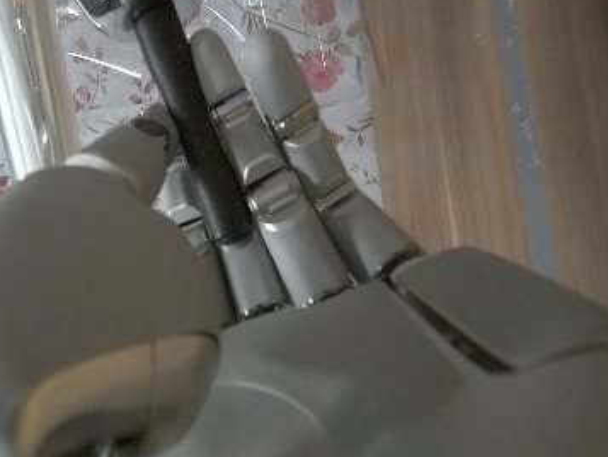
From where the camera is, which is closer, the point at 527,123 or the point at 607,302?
the point at 607,302

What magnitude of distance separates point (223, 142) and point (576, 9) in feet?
0.672

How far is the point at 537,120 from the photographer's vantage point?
259 millimetres

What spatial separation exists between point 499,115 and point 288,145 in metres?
0.223

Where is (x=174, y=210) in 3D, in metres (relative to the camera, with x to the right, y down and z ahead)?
(-0.041, -0.005, 0.113)

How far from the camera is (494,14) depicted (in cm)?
28.1

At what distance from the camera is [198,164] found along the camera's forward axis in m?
0.108

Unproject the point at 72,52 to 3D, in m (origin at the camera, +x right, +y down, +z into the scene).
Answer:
(-0.354, -0.251, 0.511)

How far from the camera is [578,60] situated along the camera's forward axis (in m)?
0.226

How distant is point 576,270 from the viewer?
24.5cm

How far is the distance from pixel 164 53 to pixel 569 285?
0.801 ft

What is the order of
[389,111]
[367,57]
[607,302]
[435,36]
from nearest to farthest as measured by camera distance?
[607,302], [435,36], [389,111], [367,57]

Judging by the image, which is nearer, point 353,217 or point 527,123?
point 353,217

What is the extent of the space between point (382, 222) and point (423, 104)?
0.312 metres

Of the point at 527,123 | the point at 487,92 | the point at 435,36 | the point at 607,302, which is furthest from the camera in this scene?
the point at 435,36

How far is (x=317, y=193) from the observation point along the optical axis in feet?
0.374

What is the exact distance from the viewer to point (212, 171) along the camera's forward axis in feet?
0.354

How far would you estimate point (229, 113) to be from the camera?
0.360 feet

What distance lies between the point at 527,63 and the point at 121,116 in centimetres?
47.8

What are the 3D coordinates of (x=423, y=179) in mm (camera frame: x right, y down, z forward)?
(109, -44, 410)

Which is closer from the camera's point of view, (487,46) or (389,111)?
(487,46)

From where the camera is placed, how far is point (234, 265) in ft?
0.363

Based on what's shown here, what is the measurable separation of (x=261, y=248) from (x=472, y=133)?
25.9cm
